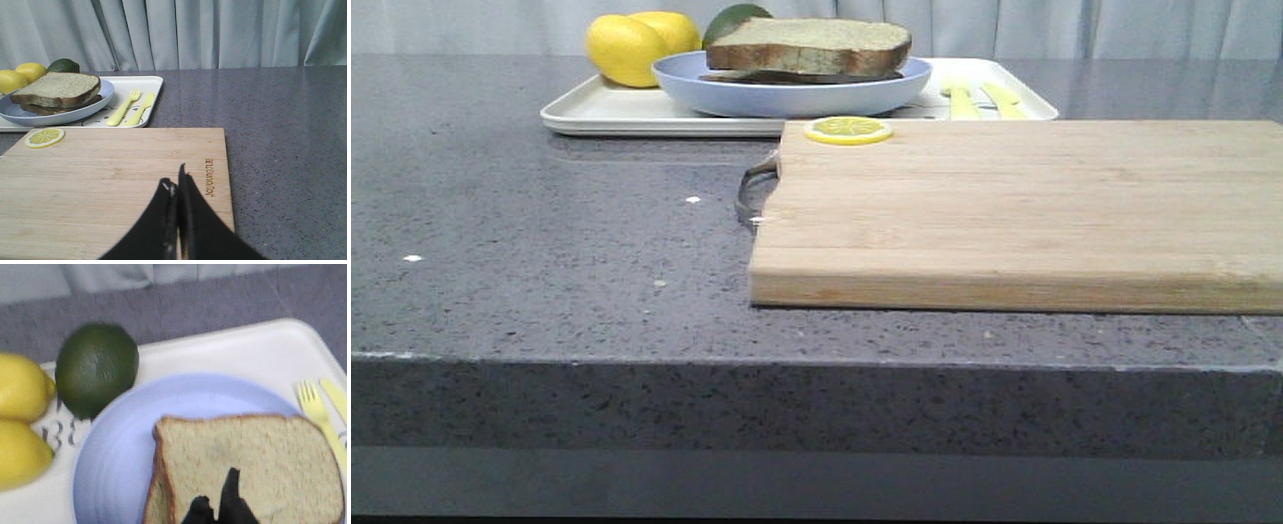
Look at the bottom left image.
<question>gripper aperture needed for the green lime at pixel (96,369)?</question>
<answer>About 7.7 cm across.</answer>
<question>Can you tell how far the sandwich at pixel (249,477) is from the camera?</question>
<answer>Estimated at 29.2 cm.</answer>
